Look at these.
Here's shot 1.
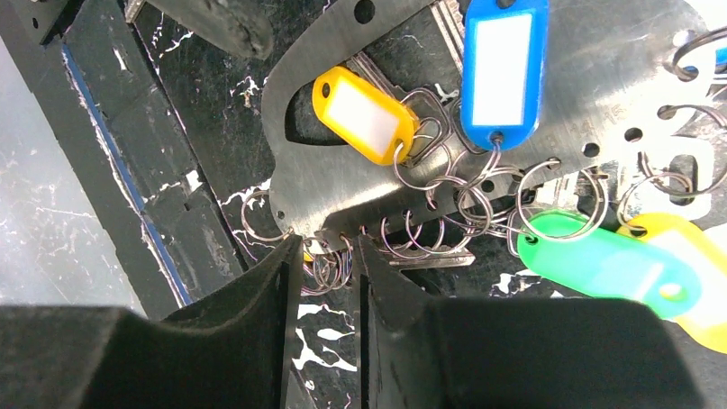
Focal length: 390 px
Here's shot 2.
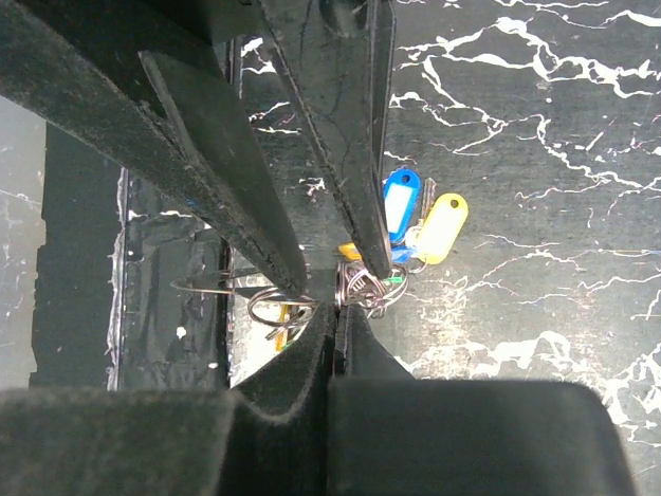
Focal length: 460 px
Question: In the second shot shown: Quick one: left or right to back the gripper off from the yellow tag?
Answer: left

